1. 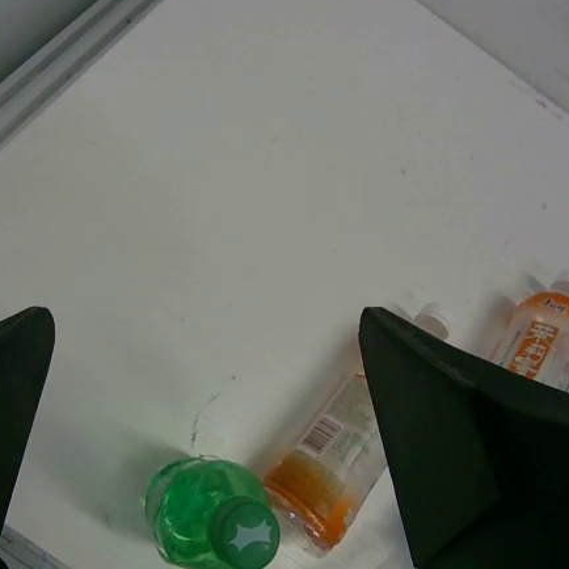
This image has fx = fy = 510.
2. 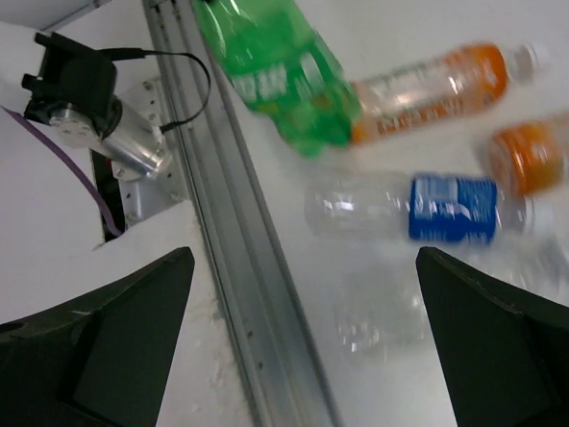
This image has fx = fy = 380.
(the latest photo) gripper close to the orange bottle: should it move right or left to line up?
Right.
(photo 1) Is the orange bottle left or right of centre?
Right.
